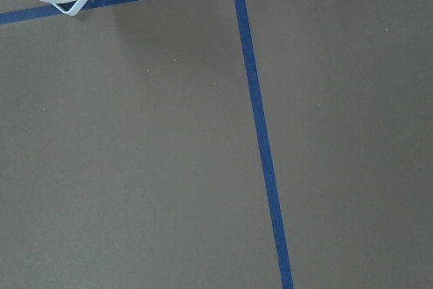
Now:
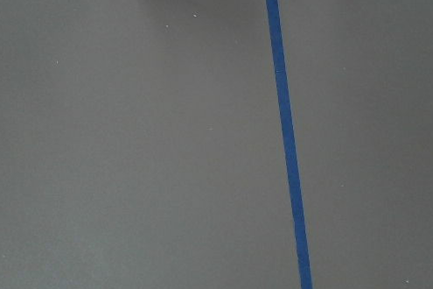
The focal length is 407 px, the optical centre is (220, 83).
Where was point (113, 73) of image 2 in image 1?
[98, 117]
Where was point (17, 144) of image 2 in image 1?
[7, 191]
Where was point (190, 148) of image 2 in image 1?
[174, 187]
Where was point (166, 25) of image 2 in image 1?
[147, 70]
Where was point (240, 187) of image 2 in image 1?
[224, 223]
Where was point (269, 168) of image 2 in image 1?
[252, 203]
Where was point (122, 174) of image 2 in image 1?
[110, 215]
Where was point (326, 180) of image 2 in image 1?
[307, 213]
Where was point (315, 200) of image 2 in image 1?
[297, 232]
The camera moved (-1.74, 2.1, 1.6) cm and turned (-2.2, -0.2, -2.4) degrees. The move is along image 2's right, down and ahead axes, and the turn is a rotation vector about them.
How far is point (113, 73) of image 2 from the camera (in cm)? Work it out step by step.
Same point in image 1: (98, 117)
Lens distortion: small
Without the rotation = (98, 117) rotated by (2.2, 0.2, 2.4) degrees = (99, 96)
Parallax in y = 96 - 73 = 23 px
Pixels from centre = 96 - 83 = 13 px
Depth = (focal length * move down - pixels from centre * move ahead) / parallax = (407 * 2.1 - 13 * 1.6) / 23 = (854.7 - 20.8) / 23 = 833.9 / 23 = 36.3 cm
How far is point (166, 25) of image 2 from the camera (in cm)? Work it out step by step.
Same point in image 1: (147, 70)
Lens distortion: small
Without the rotation = (147, 70) rotated by (2.2, 0.2, 2.4) degrees = (149, 51)
Parallax in y = 51 - 25 = 26 px
Pixels from centre = 51 - 83 = -32 px
Depth = (focal length * move down - pixels from centre * move ahead) / parallax = (407 * 2.1 - (-32) * 1.6) / 26 = (854.7 - (-51.2)) / 26 = 905.9 / 26 = 34.8 cm
